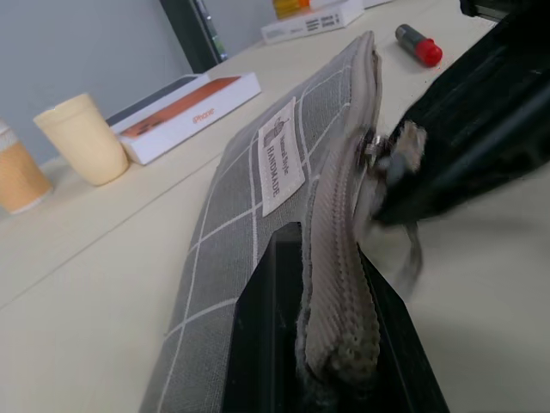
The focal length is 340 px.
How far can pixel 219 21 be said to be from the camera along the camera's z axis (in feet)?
2.894

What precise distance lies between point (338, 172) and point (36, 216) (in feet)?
1.255

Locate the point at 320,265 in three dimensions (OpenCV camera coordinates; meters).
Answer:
(0.009, 0.011, 0.065)

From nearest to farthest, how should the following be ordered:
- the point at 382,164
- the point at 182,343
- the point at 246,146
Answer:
the point at 382,164
the point at 182,343
the point at 246,146

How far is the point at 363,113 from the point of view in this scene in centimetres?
11.0

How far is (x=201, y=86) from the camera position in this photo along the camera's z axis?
0.449 meters

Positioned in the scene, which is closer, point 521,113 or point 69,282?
point 521,113

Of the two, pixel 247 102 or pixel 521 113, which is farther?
pixel 247 102

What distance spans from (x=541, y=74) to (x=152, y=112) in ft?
1.385

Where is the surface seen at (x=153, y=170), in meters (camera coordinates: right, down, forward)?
(-0.120, -0.038, 0.339)

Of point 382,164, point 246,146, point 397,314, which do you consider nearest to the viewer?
point 397,314

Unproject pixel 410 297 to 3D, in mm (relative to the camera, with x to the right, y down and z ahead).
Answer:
(47, 30, 116)

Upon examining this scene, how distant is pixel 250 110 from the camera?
378 millimetres

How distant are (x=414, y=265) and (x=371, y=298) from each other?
7.0cm

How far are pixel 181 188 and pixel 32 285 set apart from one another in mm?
125

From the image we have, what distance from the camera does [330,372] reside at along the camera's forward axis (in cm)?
5.5

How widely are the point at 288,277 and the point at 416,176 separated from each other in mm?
47

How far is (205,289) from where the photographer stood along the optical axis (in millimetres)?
132

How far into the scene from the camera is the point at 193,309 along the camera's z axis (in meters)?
0.130

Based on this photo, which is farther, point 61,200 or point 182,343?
point 61,200

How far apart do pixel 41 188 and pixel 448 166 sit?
1.441ft

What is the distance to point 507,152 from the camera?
0.266ft

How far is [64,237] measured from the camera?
286 millimetres
